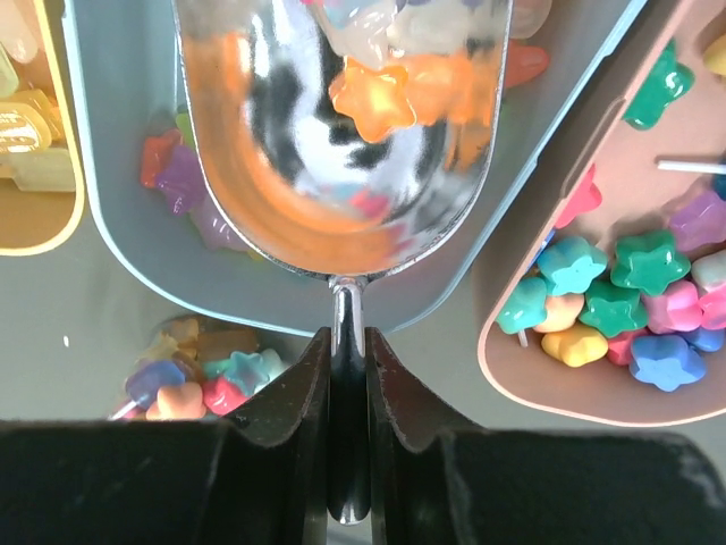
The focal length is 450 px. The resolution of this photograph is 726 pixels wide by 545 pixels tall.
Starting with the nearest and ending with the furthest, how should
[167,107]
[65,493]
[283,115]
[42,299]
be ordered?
[65,493], [283,115], [167,107], [42,299]

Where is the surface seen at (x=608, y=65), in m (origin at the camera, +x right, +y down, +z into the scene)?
(0.056, -0.048, 0.100)

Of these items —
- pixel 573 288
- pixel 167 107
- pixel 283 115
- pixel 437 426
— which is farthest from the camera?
pixel 573 288

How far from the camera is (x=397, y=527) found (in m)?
0.06

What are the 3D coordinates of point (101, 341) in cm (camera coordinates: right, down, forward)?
(-13.8, 3.4, 23.2)

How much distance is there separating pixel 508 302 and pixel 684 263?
5.9 centimetres

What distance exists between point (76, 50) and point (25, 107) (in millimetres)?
62

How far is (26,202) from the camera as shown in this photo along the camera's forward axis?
150 millimetres

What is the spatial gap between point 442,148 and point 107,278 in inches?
6.73

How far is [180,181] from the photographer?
0.13 metres

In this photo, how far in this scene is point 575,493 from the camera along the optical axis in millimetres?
32

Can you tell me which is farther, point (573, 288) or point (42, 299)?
point (42, 299)

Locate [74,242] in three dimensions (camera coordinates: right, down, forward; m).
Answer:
(-0.125, -0.015, 0.190)

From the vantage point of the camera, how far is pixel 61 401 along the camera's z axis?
275mm

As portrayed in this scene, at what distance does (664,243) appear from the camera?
0.477 ft

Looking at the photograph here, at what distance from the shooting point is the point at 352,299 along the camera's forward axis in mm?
113

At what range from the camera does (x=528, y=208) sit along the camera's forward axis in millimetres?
125

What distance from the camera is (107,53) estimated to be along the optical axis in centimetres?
10.2

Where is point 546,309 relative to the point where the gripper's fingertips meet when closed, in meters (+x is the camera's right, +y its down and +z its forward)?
(0.070, -0.008, 0.011)

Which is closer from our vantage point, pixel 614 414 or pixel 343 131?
pixel 343 131

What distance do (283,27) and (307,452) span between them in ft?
0.27

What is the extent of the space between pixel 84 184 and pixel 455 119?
100mm

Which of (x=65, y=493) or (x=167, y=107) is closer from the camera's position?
(x=65, y=493)

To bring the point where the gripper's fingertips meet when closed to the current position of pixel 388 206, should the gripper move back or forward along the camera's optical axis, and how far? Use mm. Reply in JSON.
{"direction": "back", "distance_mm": 40}

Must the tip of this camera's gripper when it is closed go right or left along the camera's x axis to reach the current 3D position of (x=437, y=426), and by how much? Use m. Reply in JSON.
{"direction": "right", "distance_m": 0.017}

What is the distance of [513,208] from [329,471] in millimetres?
91

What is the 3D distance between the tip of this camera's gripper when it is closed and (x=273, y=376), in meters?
0.08
